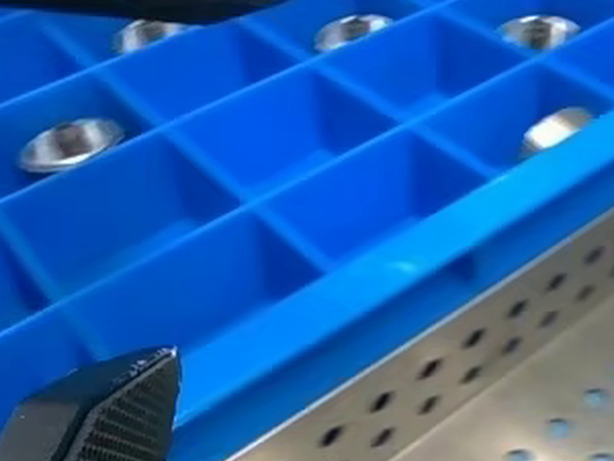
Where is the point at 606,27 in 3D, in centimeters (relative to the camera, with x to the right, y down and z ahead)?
(11.1, -7.5, 29.6)

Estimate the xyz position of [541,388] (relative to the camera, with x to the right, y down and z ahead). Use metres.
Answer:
(0.067, 0.045, 0.226)

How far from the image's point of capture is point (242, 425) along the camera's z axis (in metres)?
0.175

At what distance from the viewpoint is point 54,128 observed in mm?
292

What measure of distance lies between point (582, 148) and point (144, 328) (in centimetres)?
13.0

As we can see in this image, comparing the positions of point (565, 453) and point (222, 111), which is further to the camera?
point (222, 111)

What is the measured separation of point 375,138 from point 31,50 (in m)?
0.158

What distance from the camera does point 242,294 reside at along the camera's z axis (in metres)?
0.246

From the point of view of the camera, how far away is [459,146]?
0.901ft

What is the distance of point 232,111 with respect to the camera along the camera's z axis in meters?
0.277

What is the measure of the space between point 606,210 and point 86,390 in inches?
7.14

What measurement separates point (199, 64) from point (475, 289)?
164 mm

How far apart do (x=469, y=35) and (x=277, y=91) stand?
76 millimetres

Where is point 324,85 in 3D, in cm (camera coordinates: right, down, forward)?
(0.6, -5.0, 28.6)

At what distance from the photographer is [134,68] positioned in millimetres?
304

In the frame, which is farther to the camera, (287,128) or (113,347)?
(287,128)

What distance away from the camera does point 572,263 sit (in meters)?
0.220

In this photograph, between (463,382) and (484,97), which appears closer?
(463,382)

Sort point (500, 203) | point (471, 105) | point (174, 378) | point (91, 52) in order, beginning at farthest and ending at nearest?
point (91, 52), point (471, 105), point (500, 203), point (174, 378)

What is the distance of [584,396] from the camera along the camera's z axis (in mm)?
225

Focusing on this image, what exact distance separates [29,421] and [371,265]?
0.121m

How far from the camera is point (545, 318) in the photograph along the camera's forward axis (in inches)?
8.97

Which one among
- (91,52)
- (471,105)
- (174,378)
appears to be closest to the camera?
(174,378)
